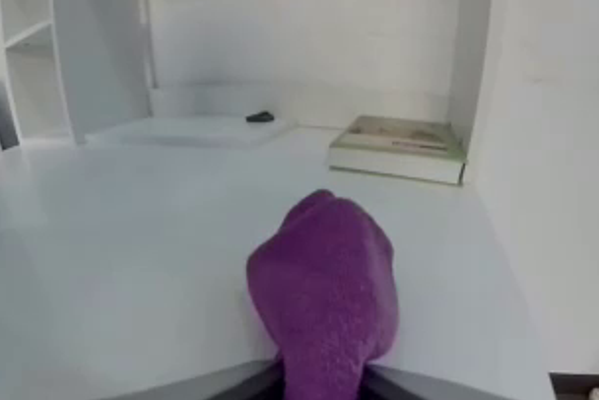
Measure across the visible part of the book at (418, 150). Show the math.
Real size ~ 14.9 cm
Opposite edges: (338, 140), (463, 156)
Size in pixels = sqrt((463 - 338)**2 + (156 - 140)**2) = 126 px
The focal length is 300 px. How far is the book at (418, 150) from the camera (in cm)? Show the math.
Depth = focal length * real size / size in pixels = 300 * 14.9 / 126 = 35.5 cm
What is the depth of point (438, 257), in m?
0.203
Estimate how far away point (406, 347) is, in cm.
13.6
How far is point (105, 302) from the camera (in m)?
0.153
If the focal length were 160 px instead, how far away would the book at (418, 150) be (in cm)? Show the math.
Depth = focal length * real size / size in pixels = 160 * 14.9 / 126 = 18.9 cm
